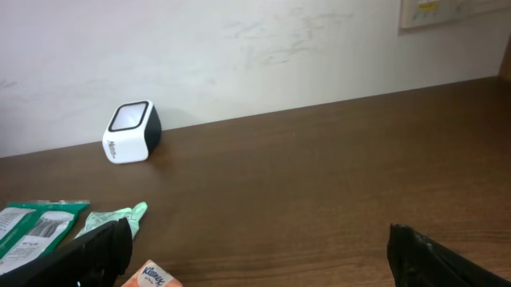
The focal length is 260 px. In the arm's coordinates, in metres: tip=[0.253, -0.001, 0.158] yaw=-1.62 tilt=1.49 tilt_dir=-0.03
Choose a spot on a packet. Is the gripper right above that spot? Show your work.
Packet: pixel (37, 222)
Where the gripper would land: below the picture
Offset right in the picture ≈ -0.345 m
Offset up in the picture ≈ 0.199 m
Picture right, in the arm's axes = (cos(yaw), sin(yaw)) = (cos(-1.62), sin(-1.62)) = (-0.049, -0.999)
Picture up, in the arm's axes = (-sin(yaw), cos(yaw)) = (0.999, -0.049)
Move = offset right × picture right + offset up × picture up = -0.345 × (-0.049, -0.999) + 0.199 × (0.999, -0.049) = (0.216, 0.335) m
Target = tip + move = (0.253, -0.001) + (0.216, 0.335) = (0.469, 0.334) m
Distance to move = √(0.216² + 0.335²) = 0.399 m
Lined up (within 0.02 m)? 0.399 ≥ 0.02, so no
